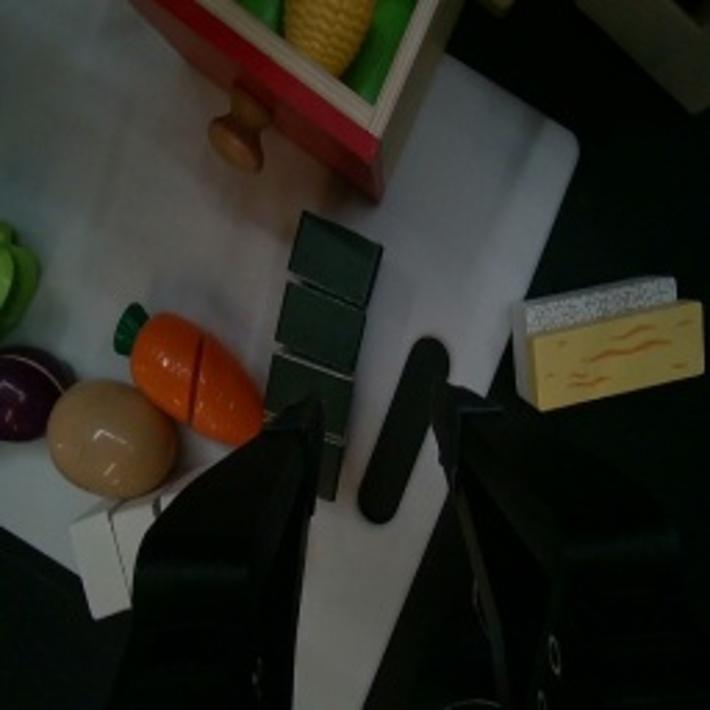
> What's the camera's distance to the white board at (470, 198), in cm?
Estimated at 21.0 cm.
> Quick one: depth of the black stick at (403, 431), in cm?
The black stick at (403, 431) sits about 22.1 cm away.
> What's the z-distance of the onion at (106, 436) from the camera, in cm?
Roughly 19.2 cm from the viewpoint.
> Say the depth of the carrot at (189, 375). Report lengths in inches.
About 7.8 in from the camera.
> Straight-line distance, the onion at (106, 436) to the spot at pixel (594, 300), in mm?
approx 225 mm
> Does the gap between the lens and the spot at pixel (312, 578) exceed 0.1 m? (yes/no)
yes
